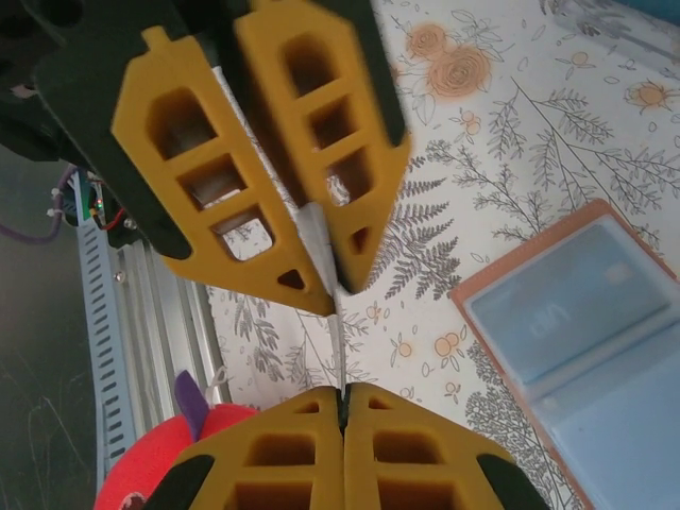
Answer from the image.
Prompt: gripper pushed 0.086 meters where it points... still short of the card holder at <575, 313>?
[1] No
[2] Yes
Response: 2

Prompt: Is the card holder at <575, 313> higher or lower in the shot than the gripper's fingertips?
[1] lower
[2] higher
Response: 2

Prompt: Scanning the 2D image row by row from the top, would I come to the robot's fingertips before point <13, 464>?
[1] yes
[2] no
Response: 1

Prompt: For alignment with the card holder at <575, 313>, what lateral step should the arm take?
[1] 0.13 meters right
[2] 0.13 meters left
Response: 1

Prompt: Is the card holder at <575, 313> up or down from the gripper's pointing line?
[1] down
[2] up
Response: 1

